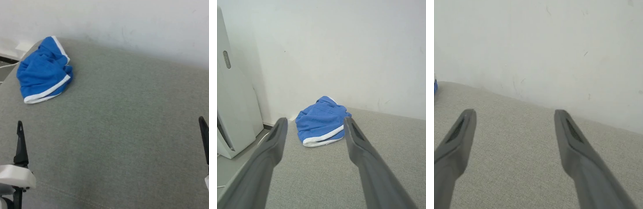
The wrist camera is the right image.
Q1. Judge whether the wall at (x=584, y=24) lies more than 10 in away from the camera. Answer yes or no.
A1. yes

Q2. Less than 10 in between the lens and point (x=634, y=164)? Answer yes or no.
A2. no

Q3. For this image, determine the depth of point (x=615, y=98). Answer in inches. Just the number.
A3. 22.9

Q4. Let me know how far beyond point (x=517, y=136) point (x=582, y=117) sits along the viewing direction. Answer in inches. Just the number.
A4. 9.9

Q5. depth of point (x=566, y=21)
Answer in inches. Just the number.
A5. 21.1

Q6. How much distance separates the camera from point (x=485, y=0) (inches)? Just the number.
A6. 23.8

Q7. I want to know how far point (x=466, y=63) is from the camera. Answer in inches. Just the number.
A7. 30.7

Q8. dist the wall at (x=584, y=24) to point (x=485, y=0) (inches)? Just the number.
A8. 12.5

